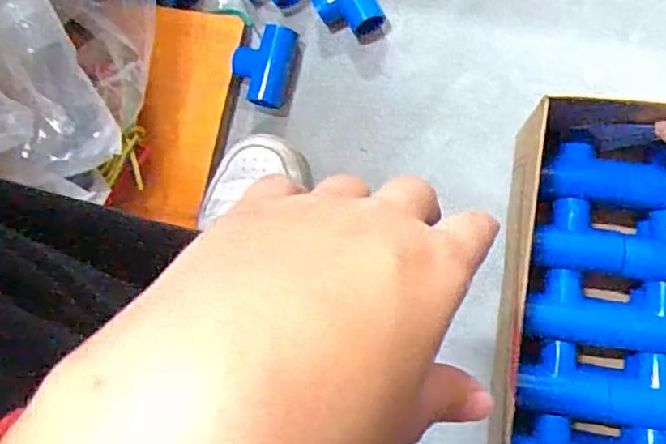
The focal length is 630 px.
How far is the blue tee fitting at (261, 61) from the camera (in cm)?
54.1
